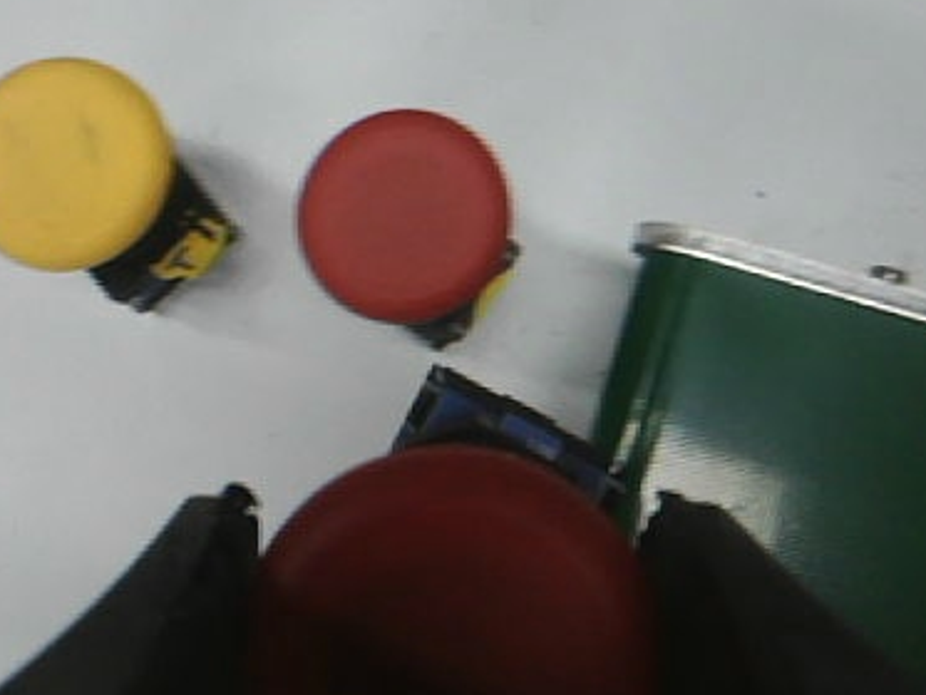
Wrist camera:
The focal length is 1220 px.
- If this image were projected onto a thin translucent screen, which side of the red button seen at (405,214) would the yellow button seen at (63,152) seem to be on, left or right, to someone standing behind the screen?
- Right
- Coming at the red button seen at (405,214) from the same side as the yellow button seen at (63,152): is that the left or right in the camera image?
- Left
